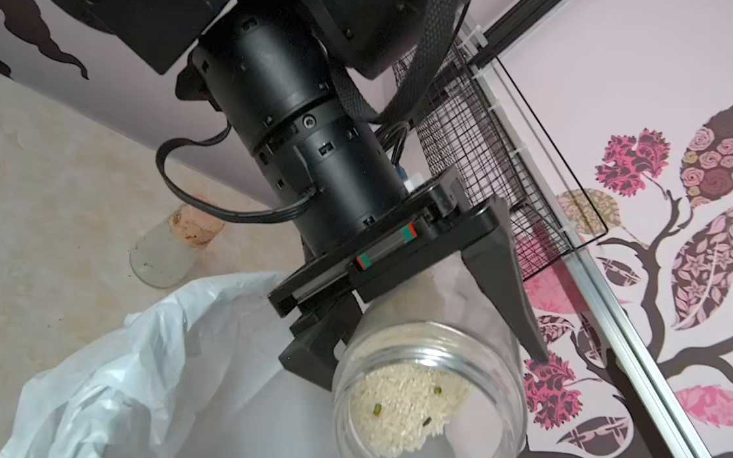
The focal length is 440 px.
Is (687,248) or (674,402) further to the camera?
(687,248)

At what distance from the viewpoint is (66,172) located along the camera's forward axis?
55.1 cm

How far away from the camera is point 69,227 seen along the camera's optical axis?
1.695 ft

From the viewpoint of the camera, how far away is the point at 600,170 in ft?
1.851

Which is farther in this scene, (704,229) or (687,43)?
(687,43)

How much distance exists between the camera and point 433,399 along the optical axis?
0.181 meters

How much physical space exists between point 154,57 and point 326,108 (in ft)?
0.229

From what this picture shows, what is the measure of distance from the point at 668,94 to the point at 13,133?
77.8 cm

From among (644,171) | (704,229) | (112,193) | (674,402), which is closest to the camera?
(674,402)

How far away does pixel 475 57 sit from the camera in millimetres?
717

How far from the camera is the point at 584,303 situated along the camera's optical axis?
1.749 ft

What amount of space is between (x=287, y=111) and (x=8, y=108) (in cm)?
51.4

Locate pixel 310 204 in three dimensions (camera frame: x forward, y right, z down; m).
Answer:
(0.203, -0.024, -0.010)

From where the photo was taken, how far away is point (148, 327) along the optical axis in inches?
7.63

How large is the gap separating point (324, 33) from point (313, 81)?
0.019 m

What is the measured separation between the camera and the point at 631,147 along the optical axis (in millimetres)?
547

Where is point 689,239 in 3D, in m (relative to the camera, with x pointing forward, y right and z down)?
(0.478, 0.377, 0.012)

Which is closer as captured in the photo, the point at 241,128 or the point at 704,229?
the point at 241,128

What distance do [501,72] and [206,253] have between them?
0.519 metres

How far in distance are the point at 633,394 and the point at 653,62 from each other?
0.398 metres

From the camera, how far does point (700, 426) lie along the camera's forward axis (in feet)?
1.387

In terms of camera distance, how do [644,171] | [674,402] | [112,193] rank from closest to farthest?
1. [674,402]
2. [644,171]
3. [112,193]

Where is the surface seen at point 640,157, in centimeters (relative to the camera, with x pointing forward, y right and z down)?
(53.7, 35.2, -8.4)
